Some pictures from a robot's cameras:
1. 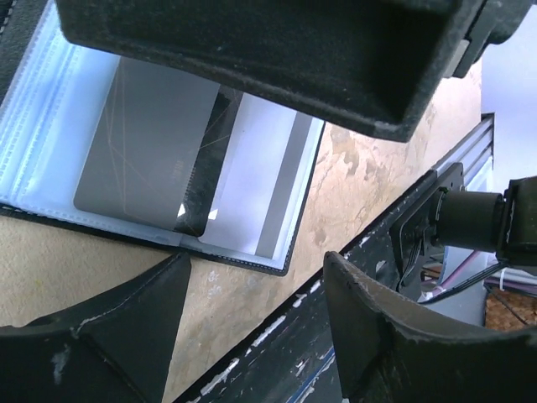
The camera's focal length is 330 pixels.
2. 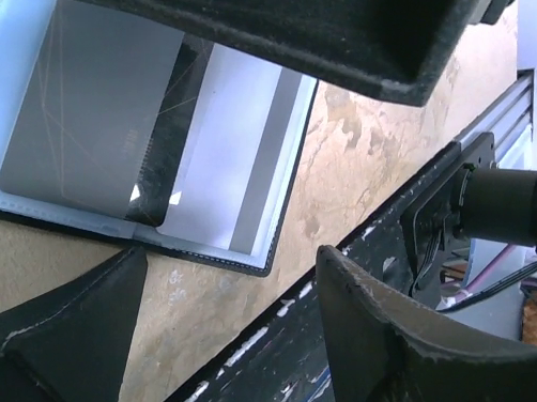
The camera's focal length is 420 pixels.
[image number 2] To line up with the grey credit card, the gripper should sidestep left.
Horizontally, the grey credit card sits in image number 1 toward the left.
